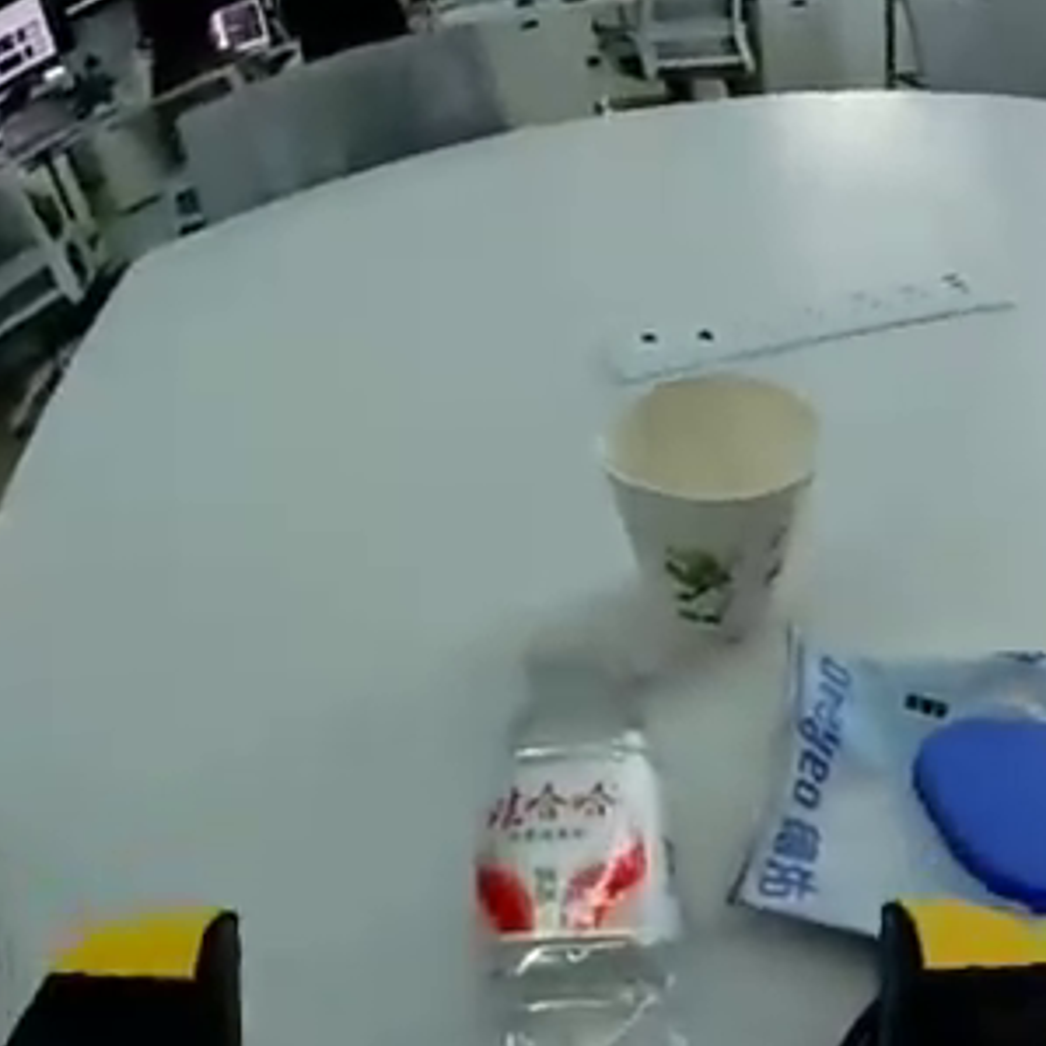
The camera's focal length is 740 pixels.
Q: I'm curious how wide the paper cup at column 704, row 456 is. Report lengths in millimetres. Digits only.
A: 64
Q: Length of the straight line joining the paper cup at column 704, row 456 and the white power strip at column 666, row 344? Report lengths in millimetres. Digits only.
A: 173
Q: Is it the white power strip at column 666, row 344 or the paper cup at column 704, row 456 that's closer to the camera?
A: paper cup
